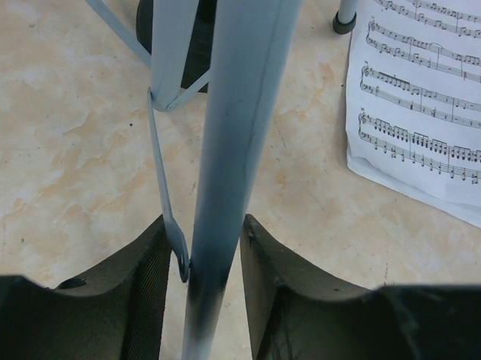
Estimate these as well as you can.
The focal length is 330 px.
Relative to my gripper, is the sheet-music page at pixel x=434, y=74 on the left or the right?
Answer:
That's right.
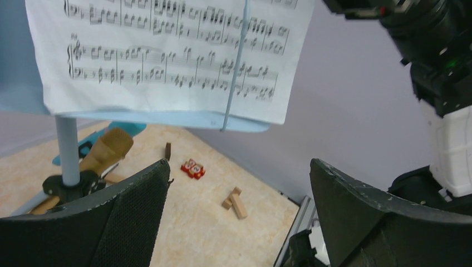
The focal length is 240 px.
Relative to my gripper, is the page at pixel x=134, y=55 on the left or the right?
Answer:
That's left.
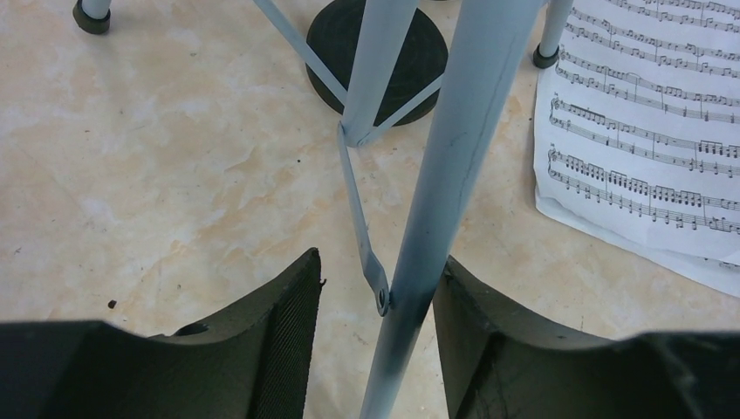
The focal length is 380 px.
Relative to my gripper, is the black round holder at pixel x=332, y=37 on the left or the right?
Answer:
That's left.
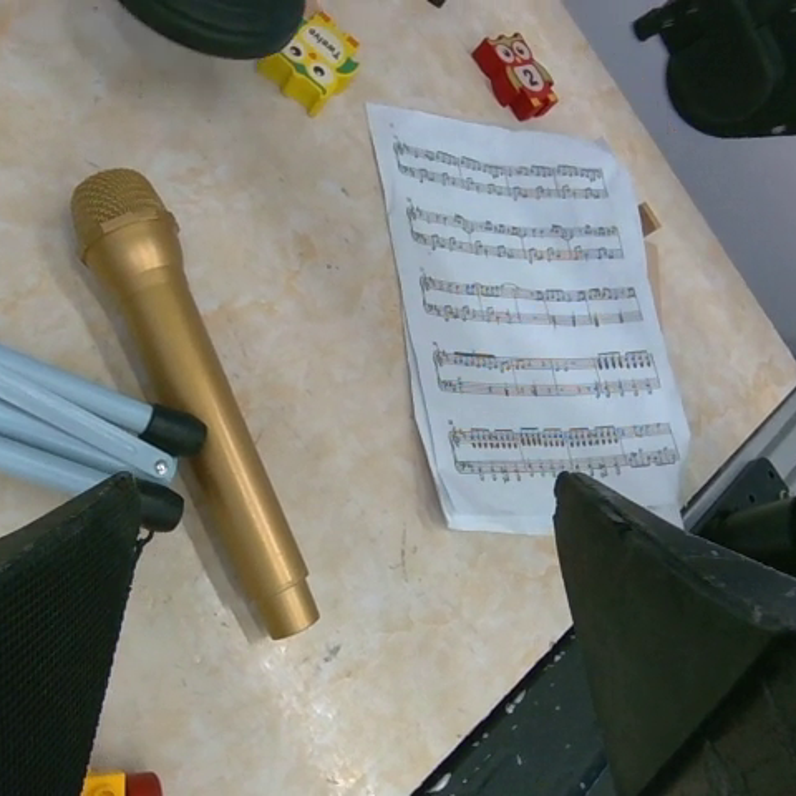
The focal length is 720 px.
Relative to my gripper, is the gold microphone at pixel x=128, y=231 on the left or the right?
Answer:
That's left.
